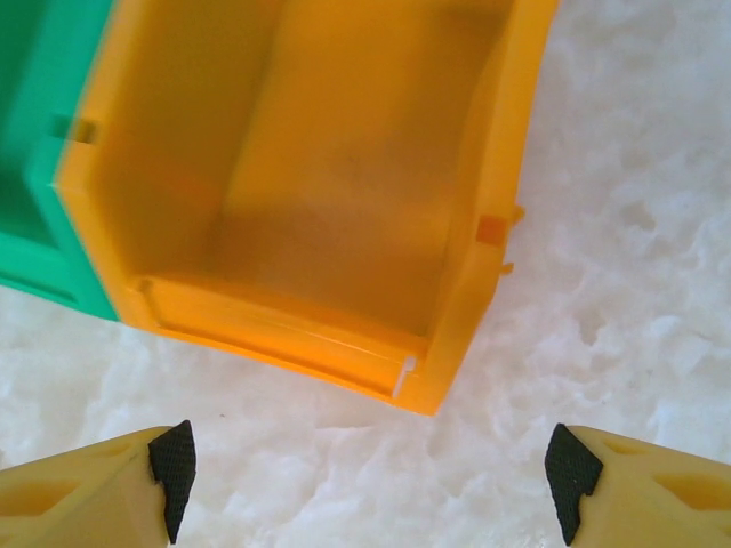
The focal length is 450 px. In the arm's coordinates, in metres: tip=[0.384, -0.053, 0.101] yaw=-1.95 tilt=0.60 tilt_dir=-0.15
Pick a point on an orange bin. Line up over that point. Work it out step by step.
Orange bin: at (288, 194)
Going straight down, the gripper lands at: (394, 405)
Gap right in the image ≈ -0.048 m
Gap up in the image ≈ 0.085 m
Image right, in the arm's axes = (cos(yaw), sin(yaw)) = (cos(-1.95), sin(-1.95)) = (-0.370, -0.929)
Image up, in the arm's axes = (-sin(yaw), cos(yaw)) = (0.929, -0.370)
Move = gap right × image right + gap up × image up = -0.048 × (-0.370, -0.929) + 0.085 × (0.929, -0.370) = (0.097, 0.013) m
New position = tip + move = (0.384, -0.053) + (0.097, 0.013) = (0.481, -0.040) m
Distance to move = √(0.097² + 0.013²) = 0.098 m
Lined up before moving (within 0.02 m)? 0.098 ≥ 0.02, so no
